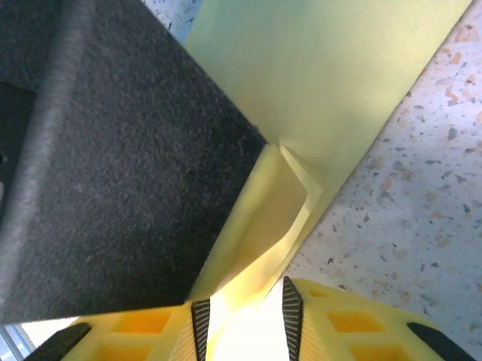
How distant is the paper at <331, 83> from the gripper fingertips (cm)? 7.5cm
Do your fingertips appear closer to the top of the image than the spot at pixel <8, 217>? no
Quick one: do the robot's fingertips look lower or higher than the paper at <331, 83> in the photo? lower
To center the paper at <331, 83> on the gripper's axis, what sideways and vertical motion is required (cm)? right 2.9cm / up 5.9cm
